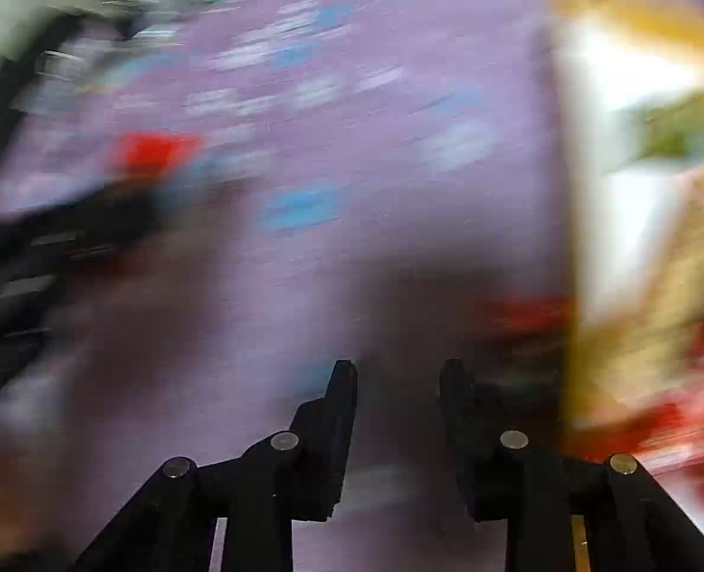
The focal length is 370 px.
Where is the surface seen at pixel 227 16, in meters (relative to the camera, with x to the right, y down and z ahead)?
(-0.135, -0.265, 0.278)

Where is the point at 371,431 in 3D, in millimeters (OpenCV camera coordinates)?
(7, 57, 136)

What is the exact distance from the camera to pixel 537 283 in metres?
0.138

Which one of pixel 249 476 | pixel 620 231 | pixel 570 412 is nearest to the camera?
pixel 249 476

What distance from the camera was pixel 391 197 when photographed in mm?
167

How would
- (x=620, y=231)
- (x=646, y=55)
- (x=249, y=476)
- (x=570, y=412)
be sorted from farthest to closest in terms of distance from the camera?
1. (x=646, y=55)
2. (x=620, y=231)
3. (x=570, y=412)
4. (x=249, y=476)

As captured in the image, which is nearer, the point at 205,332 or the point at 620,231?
the point at 620,231

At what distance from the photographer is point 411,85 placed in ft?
0.617

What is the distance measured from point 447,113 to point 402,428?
15.8 centimetres

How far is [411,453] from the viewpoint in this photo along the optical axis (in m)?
0.129

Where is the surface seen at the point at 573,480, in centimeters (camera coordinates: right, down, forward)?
(4.8, 4.5, 6.2)

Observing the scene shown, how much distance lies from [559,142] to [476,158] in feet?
0.155

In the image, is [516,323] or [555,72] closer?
[516,323]

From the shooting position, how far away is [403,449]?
131 mm

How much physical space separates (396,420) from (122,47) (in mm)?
495

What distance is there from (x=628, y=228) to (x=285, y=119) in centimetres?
19.7

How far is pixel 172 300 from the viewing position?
179mm

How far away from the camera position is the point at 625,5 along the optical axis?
0.134 meters

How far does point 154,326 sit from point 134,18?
402 millimetres

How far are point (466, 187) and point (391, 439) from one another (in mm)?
116

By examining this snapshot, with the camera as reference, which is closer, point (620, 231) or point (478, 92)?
point (620, 231)

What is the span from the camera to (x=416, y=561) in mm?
113

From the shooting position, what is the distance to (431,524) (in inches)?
4.64
